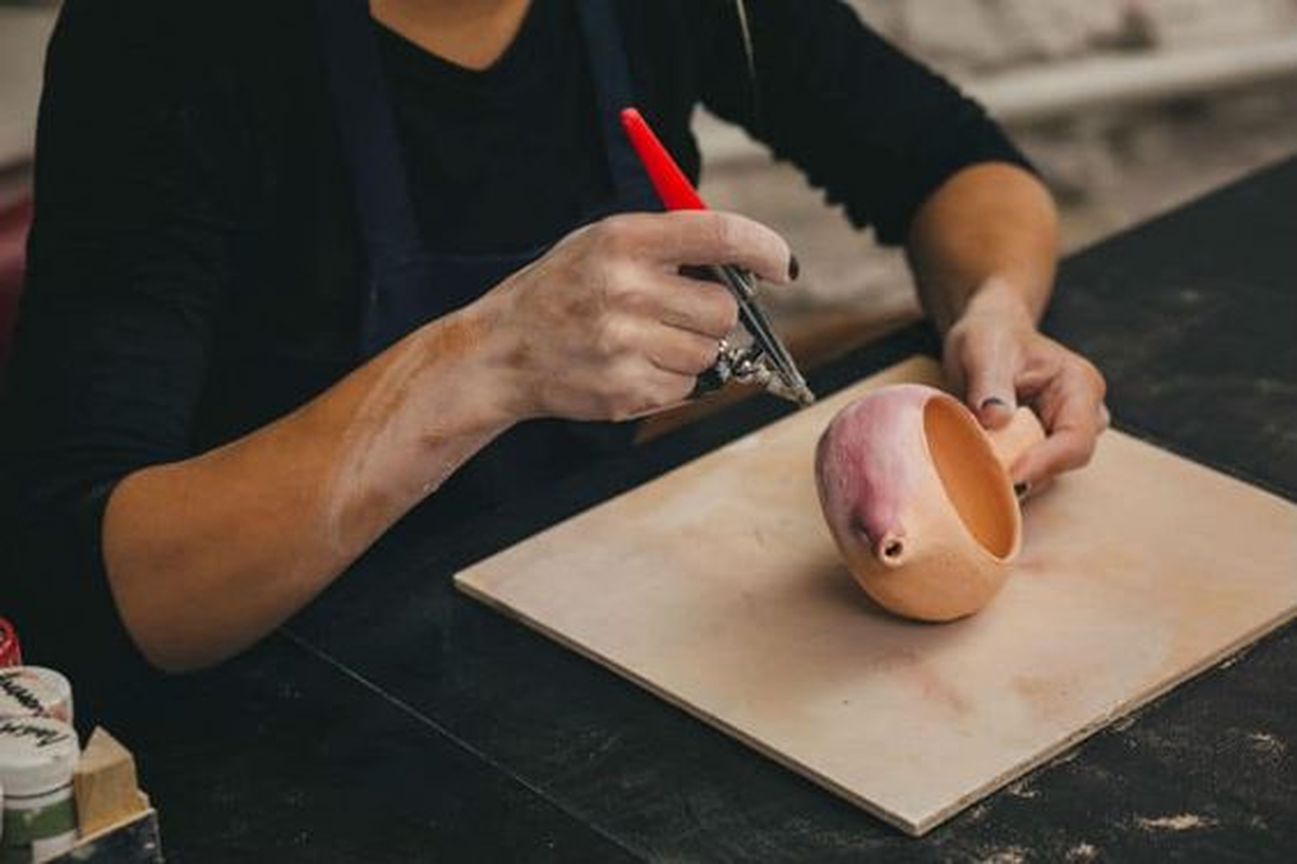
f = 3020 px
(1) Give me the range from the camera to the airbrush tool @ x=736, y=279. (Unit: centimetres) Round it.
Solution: 127 cm
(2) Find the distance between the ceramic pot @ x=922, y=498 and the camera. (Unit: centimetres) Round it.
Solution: 125 cm
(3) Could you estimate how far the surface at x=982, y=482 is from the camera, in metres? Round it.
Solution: 1.34 m
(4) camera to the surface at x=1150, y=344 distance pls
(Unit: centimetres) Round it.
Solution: 153 cm
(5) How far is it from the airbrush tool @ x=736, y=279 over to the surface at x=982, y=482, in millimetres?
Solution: 156 mm
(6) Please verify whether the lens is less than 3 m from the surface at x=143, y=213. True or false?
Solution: true
